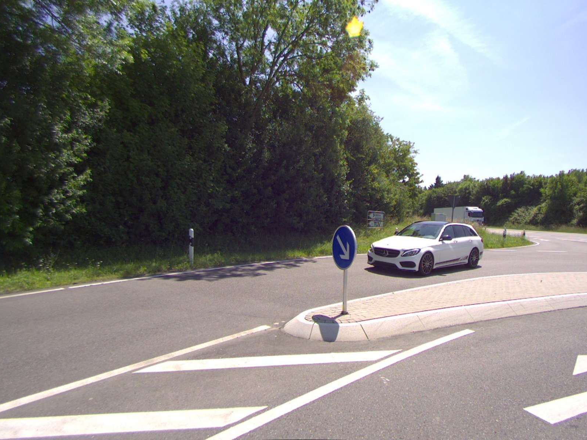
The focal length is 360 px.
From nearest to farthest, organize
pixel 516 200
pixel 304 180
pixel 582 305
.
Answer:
1. pixel 582 305
2. pixel 304 180
3. pixel 516 200

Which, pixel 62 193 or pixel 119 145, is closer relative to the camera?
pixel 62 193

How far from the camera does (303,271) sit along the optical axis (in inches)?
375

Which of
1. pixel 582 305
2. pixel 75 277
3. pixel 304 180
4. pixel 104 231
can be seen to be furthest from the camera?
pixel 304 180

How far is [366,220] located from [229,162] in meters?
9.08

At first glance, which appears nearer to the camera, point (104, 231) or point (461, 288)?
point (461, 288)

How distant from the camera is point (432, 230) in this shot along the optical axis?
40.6 ft

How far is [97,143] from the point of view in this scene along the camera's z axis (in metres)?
10.9

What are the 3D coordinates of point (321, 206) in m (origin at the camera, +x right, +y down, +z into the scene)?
(1.49, -0.68, 19.01)

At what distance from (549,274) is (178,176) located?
11.7 m

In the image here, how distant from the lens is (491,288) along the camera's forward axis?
706 cm

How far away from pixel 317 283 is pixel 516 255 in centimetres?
1085

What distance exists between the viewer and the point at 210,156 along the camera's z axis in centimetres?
1420

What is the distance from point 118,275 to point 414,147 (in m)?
26.9

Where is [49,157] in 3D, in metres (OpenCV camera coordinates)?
(-6.47, -1.60, 9.83)

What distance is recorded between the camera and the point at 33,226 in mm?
9661

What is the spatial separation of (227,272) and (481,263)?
8653 millimetres

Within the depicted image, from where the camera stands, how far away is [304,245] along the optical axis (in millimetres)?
15899

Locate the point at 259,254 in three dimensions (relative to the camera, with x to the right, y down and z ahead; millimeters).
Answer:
(-1127, 1116, 12298)

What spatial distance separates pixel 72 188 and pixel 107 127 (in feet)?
9.86

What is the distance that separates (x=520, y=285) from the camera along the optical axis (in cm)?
736

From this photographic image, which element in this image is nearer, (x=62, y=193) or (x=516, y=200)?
(x=62, y=193)

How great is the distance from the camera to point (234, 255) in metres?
11.7
